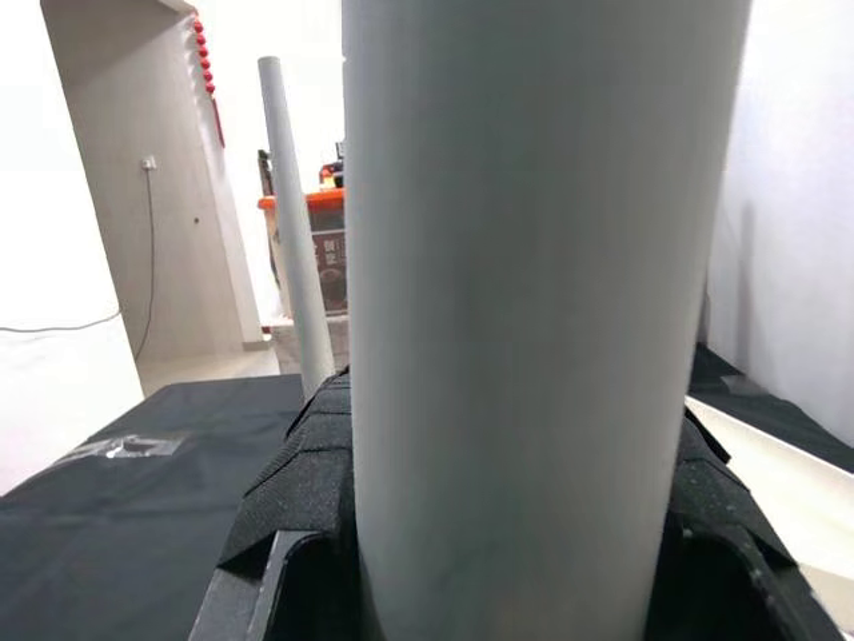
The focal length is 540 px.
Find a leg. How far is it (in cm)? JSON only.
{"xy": [534, 321], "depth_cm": 5.4}
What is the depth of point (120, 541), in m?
0.477
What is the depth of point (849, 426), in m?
0.491
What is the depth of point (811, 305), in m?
0.537
